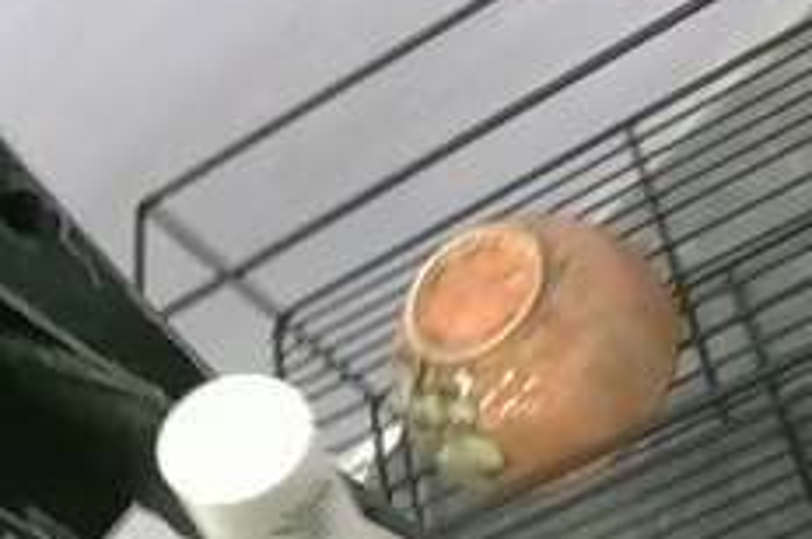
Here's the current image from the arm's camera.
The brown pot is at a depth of 54.9 cm.
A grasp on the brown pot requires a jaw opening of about 11.9 cm.
